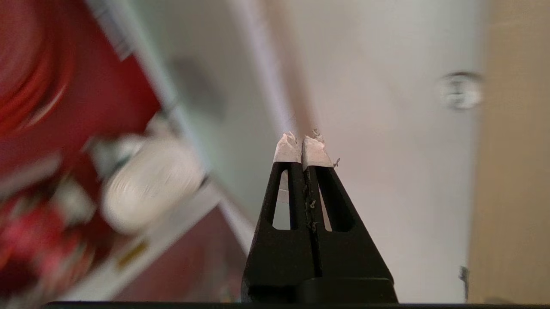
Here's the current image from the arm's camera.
The nearer to the camera, of the surface at 155,141 and the surface at 24,62, is the surface at 24,62.
The scene depth at the surface at 135,259 is 69.9cm.
As for the surface at 100,117 and the surface at 44,71, the farther away is the surface at 100,117.
The picture puts the surface at 71,277 at a depth of 64.8cm.
In this image, the depth of the surface at 82,219 is roughly 65.1cm.
The vector from the surface at 155,141 to the surface at 44,71 has a length of 27.4cm.
